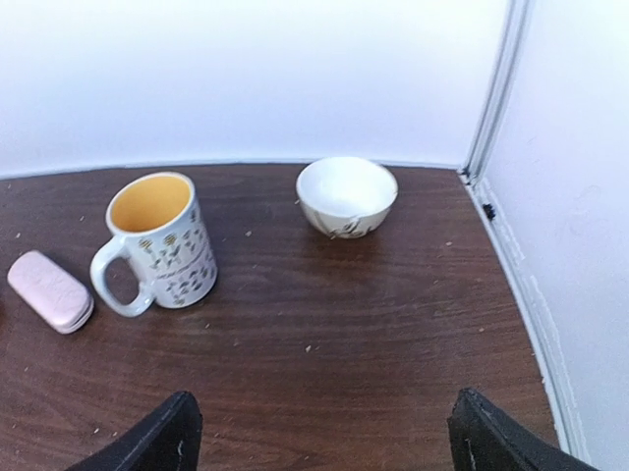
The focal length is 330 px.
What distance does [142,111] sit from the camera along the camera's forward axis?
1.598 ft

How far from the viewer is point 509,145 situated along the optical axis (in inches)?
18.46

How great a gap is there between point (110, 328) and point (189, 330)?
96 millimetres

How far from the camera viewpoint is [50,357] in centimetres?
27.1

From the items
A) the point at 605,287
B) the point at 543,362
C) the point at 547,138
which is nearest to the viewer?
the point at 605,287

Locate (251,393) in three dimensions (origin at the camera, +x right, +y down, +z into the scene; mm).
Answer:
(-62, 146, 275)

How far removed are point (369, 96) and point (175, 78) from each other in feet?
1.008

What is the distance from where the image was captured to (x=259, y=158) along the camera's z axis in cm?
55.9

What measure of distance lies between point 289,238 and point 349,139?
22.6cm

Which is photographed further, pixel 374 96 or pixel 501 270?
pixel 374 96

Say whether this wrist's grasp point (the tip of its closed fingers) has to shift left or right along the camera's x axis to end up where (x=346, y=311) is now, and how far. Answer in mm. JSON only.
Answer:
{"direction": "right", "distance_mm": 27}

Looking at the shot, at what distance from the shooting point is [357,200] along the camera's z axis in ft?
1.411

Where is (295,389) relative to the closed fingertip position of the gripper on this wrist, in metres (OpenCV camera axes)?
(-0.023, 0.088, 0.189)

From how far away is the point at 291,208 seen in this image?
453mm

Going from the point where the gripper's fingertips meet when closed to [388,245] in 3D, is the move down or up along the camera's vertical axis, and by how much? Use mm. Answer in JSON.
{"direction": "up", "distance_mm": 39}

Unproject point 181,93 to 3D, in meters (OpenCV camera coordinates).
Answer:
(-0.221, -0.223, 0.471)

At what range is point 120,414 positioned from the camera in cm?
24.5

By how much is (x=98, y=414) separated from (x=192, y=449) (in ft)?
0.833

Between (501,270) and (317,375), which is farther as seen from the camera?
(501,270)

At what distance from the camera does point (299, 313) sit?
339 millimetres

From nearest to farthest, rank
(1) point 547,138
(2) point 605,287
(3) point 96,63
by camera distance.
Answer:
1. (2) point 605,287
2. (1) point 547,138
3. (3) point 96,63

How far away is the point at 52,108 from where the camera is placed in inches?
18.04

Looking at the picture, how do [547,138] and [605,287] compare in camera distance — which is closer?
[605,287]

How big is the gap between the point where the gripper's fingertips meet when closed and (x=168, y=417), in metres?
0.046

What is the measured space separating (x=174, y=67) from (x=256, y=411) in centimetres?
48.2

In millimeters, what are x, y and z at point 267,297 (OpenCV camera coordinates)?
(-55, 69, 351)

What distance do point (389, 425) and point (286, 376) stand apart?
0.344 feet
